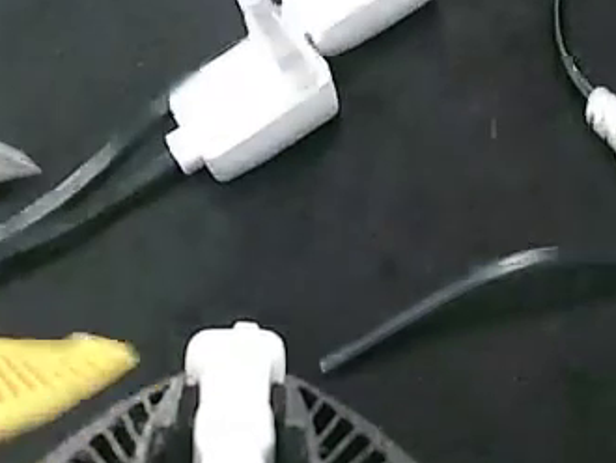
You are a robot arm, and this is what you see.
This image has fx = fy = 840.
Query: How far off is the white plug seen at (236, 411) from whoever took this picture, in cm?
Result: approximately 11.7 cm
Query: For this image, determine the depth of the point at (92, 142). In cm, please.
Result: approximately 28.6 cm
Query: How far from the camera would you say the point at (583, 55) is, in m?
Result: approximately 0.271 m
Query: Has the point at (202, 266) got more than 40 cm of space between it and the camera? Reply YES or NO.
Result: NO
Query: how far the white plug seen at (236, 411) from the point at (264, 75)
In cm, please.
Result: approximately 17.5 cm
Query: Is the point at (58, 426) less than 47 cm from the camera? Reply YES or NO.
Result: YES
